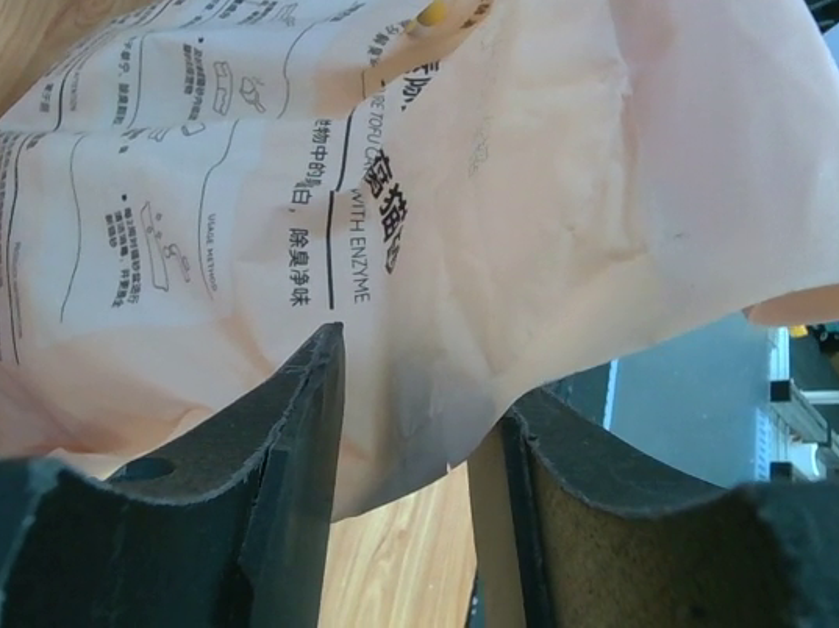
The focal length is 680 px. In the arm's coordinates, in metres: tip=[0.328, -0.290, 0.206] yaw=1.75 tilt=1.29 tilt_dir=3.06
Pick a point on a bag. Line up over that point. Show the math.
Bag: pixel (519, 183)
Spot straight below the gripper: (402, 338)
Gap right in the image ≈ -0.006 m, after correcting for the viewing angle (in raw pixels, the point is right of the landing spot)
Gap up in the image ≈ 0.023 m
Image right, in the arm's axes = (cos(yaw), sin(yaw)) = (cos(1.75), sin(1.75)) = (-0.178, 0.984)
Image up, in the arm's axes = (-sin(yaw), cos(yaw)) = (-0.984, -0.178)
Move = gap right · image right + gap up · image up = -0.006 · (-0.178, 0.984) + 0.023 · (-0.984, -0.178) = (-0.022, -0.010) m
Goal = tip + move = (0.328, -0.290) + (-0.022, -0.010) = (0.306, -0.300) m
Length of the move = √((-0.022)² + (-0.010)²) = 0.024 m
Lined up before the move (within 0.02 m)? 0.024 ≥ 0.02, so no
